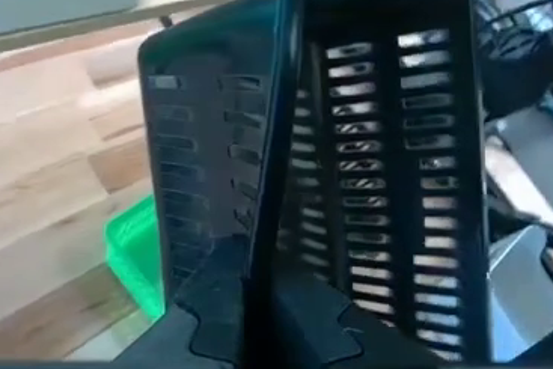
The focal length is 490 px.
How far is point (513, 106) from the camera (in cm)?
49.7
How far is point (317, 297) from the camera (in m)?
0.08
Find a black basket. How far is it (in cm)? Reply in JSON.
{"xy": [374, 128], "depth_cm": 15.8}
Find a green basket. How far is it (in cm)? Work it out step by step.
Pixel: (133, 231)
Edge pixels: (129, 210), (138, 306)
Apparent size = √((138 − 129)² + (306 − 210)²) = 96 px
Physical size ≈ 7.5 cm
Depth = focal length × physical size / apparent size = 490 × 7.5 / 96 = 38.3 cm
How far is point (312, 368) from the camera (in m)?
0.06
